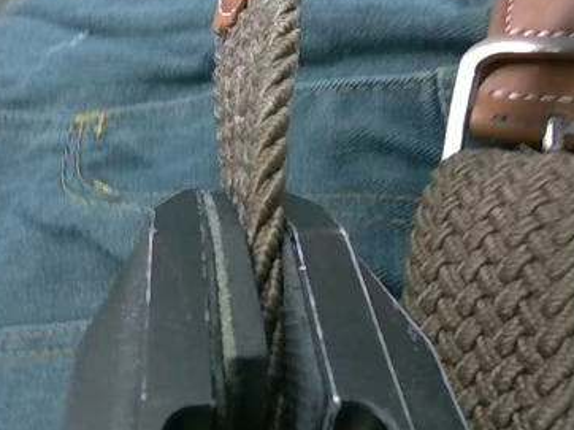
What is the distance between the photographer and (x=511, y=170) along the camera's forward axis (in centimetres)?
12.7

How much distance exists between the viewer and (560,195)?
11.7 cm

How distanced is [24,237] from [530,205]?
0.174m

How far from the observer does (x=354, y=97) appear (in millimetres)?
191

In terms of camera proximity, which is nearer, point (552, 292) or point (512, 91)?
point (552, 292)

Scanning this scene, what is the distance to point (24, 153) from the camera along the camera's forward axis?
23.9 centimetres

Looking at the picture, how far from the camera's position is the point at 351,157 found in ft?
0.598

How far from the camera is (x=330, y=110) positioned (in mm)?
193

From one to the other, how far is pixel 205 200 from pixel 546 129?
3.75 inches

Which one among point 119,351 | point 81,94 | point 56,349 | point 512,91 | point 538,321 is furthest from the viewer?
point 81,94

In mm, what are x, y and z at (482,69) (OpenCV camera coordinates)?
(47, -36, 158)

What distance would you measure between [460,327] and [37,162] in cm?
18.3

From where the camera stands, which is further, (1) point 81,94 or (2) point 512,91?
(1) point 81,94

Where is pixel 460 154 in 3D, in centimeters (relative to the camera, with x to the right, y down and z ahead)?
(3.6, -1.3, 13.9)

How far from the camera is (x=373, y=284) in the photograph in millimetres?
69

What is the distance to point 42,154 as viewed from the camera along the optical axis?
23.5 centimetres

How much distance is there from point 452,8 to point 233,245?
14.5 centimetres

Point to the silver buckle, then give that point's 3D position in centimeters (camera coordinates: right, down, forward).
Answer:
(558, 132), at (5.9, -1.8, 14.4)
